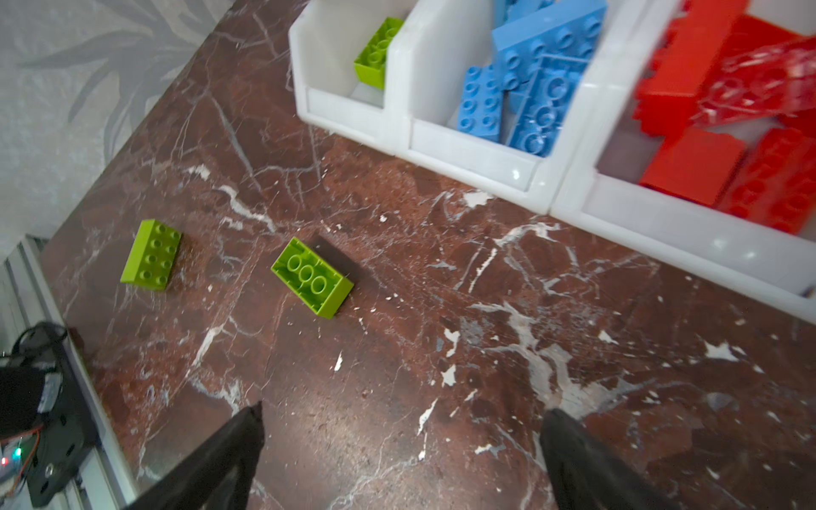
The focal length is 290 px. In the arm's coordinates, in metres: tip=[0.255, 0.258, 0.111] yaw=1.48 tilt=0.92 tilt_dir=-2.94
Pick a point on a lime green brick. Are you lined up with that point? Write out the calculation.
Lime green brick: at (369, 64)
Where the gripper would land if lowered straight down: (450, 404)
Offset right in the image ≈ -0.050 m
Offset up in the image ≈ 0.277 m
Image right, in the arm's axes = (cos(yaw), sin(yaw)) = (cos(1.48), sin(1.48)) = (0.091, 0.996)
Image up, in the arm's axes = (-sin(yaw), cos(yaw)) = (-0.996, 0.091)
Move = offset right × image right + offset up × image up = -0.050 × (0.091, 0.996) + 0.277 × (-0.996, 0.091) = (-0.280, -0.025) m
Target = tip + move = (0.255, 0.258) + (-0.280, -0.025) = (-0.025, 0.233) m
Length of the move = √((-0.280)² + (-0.025)²) = 0.281 m
Lined up (within 0.02 m)? 0.281 ≥ 0.02, so no
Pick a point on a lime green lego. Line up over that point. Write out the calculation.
Lime green lego: at (304, 271)
Where the gripper would land if lowered straight down: (450, 404)
Offset right in the image ≈ -0.107 m
Offset up in the image ≈ 0.090 m
Image right, in the arm's axes = (cos(yaw), sin(yaw)) = (cos(1.48), sin(1.48)) = (0.091, 0.996)
Image up, in the arm's axes = (-sin(yaw), cos(yaw)) = (-0.996, 0.091)
Move = offset right × image right + offset up × image up = -0.107 × (0.091, 0.996) + 0.090 × (-0.996, 0.091) = (-0.099, -0.098) m
Target = tip + move = (0.255, 0.258) + (-0.099, -0.098) = (0.156, 0.160) m
Length of the move = √((-0.099)² + (-0.098)²) = 0.139 m
Lined up already (within 0.02 m)? 0.139 ≥ 0.02, so no
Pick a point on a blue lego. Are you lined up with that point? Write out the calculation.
Blue lego: at (562, 29)
Where the gripper would land if lowered straight down: (450, 404)
Offset right in the image ≈ 0.096 m
Offset up in the image ≈ 0.200 m
Image right, in the arm's axes = (cos(yaw), sin(yaw)) = (cos(1.48), sin(1.48)) = (0.091, 0.996)
Image up, in the arm's axes = (-sin(yaw), cos(yaw)) = (-0.996, 0.091)
Move = offset right × image right + offset up × image up = 0.096 × (0.091, 0.996) + 0.200 × (-0.996, 0.091) = (-0.190, 0.114) m
Target = tip + move = (0.255, 0.258) + (-0.190, 0.114) = (0.065, 0.372) m
Length of the move = √((-0.190)² + 0.114²) = 0.222 m
Lined up (within 0.02 m)? 0.222 ≥ 0.02, so no
